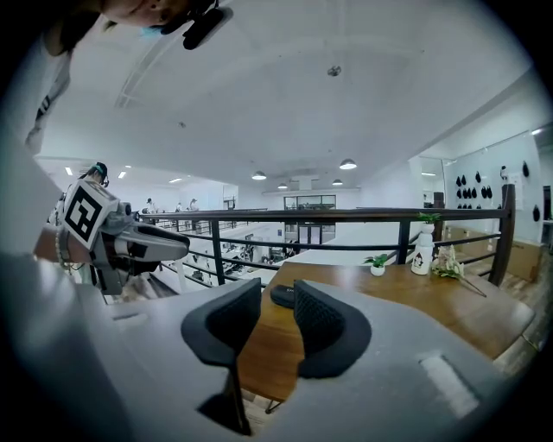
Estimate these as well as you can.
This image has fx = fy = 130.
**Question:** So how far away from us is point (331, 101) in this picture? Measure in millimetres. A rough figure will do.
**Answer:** 2196 mm

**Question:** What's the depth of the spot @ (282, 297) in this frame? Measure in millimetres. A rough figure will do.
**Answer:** 348 mm

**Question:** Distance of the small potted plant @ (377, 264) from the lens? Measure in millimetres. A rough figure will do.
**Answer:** 456 mm

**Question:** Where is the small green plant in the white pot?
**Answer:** It is on the brown table, next to the railing.

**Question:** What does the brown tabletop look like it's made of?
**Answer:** It looks like it's made of wood.

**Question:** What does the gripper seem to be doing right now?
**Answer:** Reaching toward a dark object on the table

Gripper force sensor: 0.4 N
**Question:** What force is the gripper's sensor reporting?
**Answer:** 0.4 N

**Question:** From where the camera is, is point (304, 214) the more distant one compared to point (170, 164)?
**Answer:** No

